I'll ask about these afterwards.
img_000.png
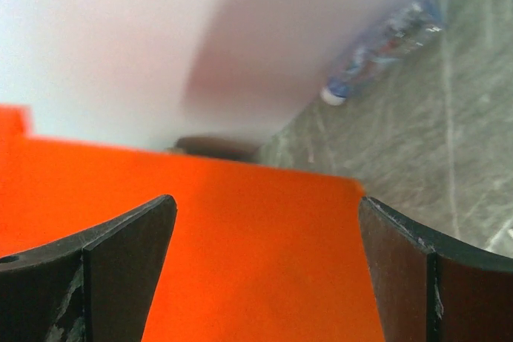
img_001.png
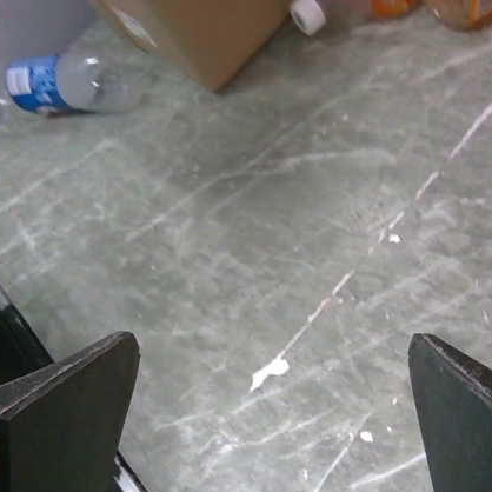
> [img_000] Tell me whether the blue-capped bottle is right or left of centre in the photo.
Right.
